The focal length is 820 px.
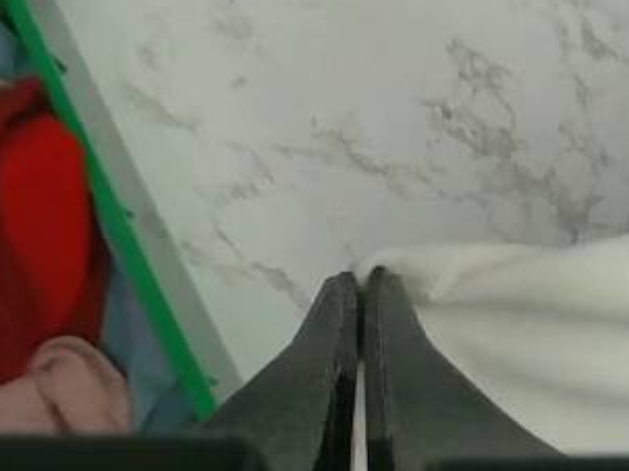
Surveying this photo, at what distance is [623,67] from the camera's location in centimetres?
52.5

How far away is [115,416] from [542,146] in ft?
1.023

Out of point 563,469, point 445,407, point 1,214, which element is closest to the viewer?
point 563,469

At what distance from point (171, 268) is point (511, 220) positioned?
0.222 metres

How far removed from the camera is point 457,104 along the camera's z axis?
0.537m

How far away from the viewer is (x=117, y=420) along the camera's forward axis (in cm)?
48.6

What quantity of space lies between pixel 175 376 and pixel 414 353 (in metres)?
0.396

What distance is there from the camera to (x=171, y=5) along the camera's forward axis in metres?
0.592

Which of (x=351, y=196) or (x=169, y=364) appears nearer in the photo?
(x=169, y=364)

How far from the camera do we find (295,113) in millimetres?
554

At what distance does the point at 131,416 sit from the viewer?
489 millimetres

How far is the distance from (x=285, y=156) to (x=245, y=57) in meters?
0.082

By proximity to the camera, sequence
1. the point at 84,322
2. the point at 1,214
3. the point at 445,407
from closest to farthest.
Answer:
the point at 445,407 < the point at 1,214 < the point at 84,322

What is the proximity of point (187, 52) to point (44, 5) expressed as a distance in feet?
0.398

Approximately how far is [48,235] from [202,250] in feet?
0.318

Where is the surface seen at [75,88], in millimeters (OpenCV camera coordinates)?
(-169, -105, 586)

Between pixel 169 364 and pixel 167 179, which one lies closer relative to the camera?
pixel 169 364

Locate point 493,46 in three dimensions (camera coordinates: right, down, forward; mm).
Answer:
(122, -129, 544)

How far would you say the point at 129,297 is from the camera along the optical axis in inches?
20.08

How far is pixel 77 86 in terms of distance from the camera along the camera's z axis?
586 millimetres

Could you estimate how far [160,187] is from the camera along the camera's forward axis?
55.6 centimetres

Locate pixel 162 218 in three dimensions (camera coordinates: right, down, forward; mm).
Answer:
(-100, -12, 549)

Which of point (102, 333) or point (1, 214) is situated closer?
point (1, 214)
